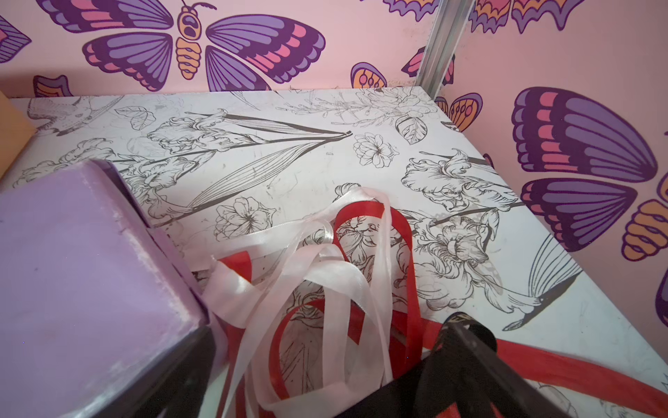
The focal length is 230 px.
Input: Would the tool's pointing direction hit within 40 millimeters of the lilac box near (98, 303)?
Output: no
